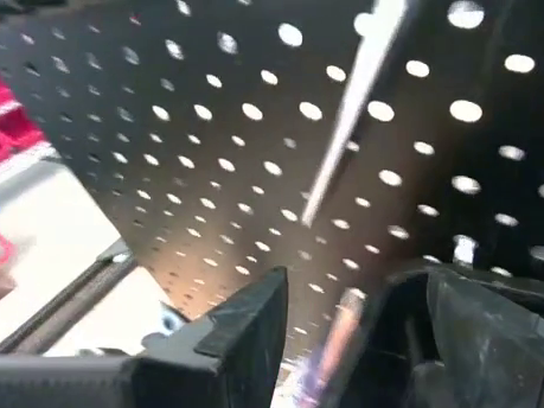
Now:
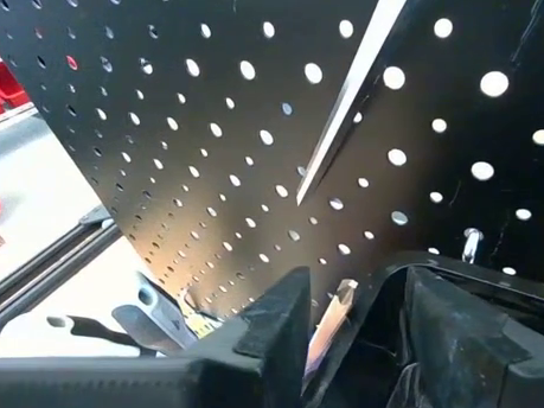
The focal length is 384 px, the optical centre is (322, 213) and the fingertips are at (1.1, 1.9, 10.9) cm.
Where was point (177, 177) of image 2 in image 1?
[191, 209]
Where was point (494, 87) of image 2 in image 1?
[468, 114]
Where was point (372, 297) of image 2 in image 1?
[381, 305]
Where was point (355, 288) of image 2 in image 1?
[362, 297]
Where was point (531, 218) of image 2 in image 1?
[518, 224]
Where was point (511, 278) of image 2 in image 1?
[504, 277]
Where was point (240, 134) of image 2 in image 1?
[248, 167]
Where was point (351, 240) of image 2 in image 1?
[357, 255]
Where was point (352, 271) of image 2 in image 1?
[361, 284]
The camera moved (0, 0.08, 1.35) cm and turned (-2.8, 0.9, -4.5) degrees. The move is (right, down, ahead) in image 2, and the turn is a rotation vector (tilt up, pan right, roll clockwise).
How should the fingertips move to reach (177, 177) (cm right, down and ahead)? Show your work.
Same point in image 1: (191, 209)
Lens distortion: small
Without the rotation = (191, 209) rotated by (2.8, -0.9, 4.5) degrees = (185, 180)
Disparity in x = 185 - 177 = 8 px, too small to triangulate
Depth ≈ 19.1 cm
Right of the camera = (x - centre x) * depth / focal length = (177 - 322) * 19.1 / 384 = -7.2 cm
Down from the camera = (y - centre y) * depth / focal length = (177 - 213) * 19.1 / 384 = -1.8 cm
From the fingertips = (right, down, depth) - fingertips = (-7.2, -1.8, 19.1) - (1.1, 1.9, 10.9) = (-8.3, -3.7, 8.2) cm
Between the fingers? no
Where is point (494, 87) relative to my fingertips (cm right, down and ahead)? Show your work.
Same point in image 1: (468, 114)
Lens distortion: small
Without the rotation = (468, 114) rotated by (2.8, -0.9, 4.5) degrees = (471, 106)
Disparity in x = 471 - 494 = -23 px
Pixels from centre = 471 - 322 = 149 px
Depth = (focal length * move right - pixels from centre * move ahead) / disparity = (384 * 0 - 149 * 1.35) / (-23) = (0 - 201.15) / (-23) = -201.15 / (-23) = 8.7 cm
Right of the camera = (x - centre x) * depth / focal length = (494 - 322) * 8.7 / 384 = 3.9 cm
Down from the camera = (y - centre y) * depth / focal length = (87 - 213) * 8.7 / 384 = -2.9 cm
From the fingertips = (right, down, depth) - fingertips = (3.9, -2.9, 8.7) - (1.1, 1.9, 10.9) = (2.8, -4.8, -2.2) cm
Between the fingers? no
